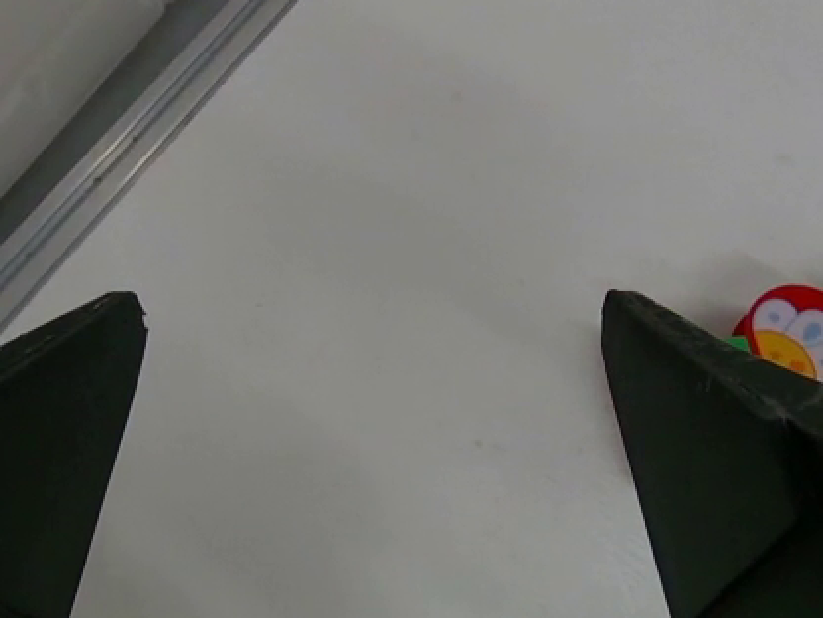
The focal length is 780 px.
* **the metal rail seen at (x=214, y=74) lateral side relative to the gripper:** Left.
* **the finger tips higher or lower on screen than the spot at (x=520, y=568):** Higher.
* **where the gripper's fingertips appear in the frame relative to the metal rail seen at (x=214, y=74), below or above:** Below.
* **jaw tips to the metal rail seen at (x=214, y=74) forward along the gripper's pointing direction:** 23 cm.
